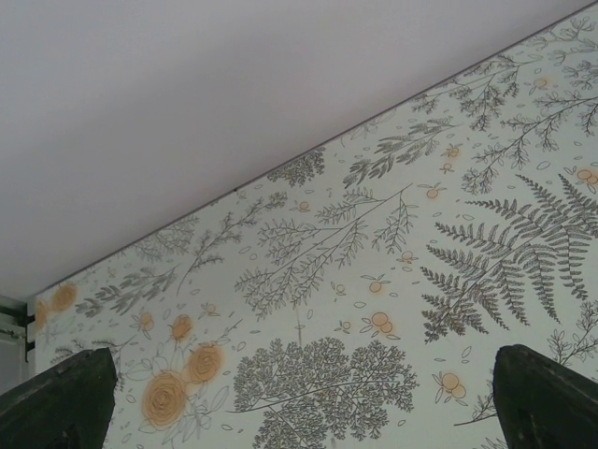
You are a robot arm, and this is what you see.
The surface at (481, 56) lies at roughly 37.1 cm from the camera.
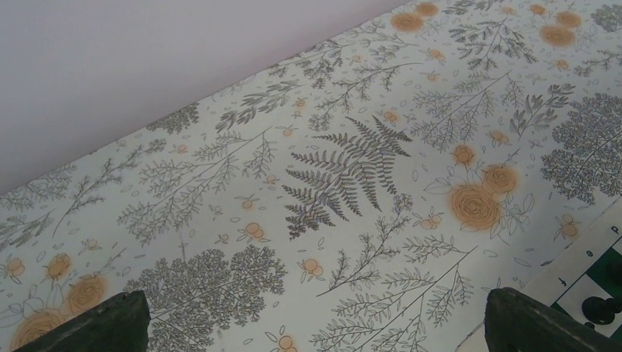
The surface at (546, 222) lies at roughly 30.6 cm from the camera.
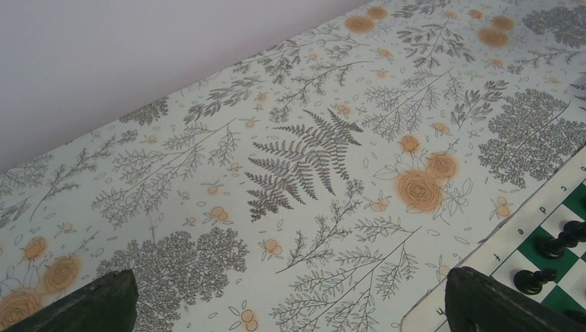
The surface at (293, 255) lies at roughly 28.5 cm from the camera.
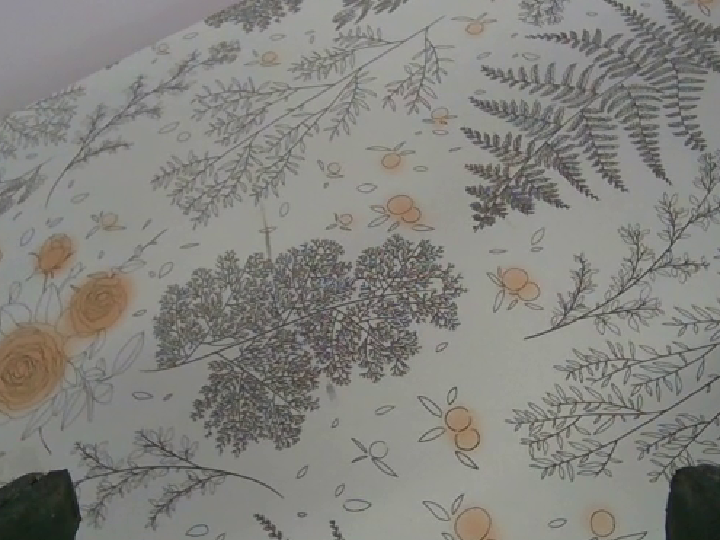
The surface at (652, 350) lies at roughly 23.2 cm from the camera.
